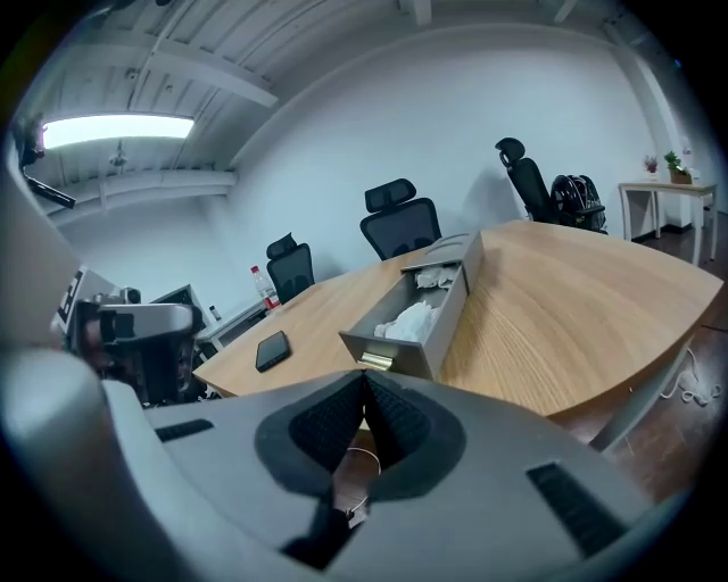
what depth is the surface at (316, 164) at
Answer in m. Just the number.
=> 1.476
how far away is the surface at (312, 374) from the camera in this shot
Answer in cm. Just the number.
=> 23.4
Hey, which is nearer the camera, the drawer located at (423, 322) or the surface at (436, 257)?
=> drawer located at (423, 322)
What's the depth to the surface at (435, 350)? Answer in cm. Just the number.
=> 15.4
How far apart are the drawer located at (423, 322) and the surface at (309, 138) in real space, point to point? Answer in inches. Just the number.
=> 81.4
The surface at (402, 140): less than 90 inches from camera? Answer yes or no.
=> yes
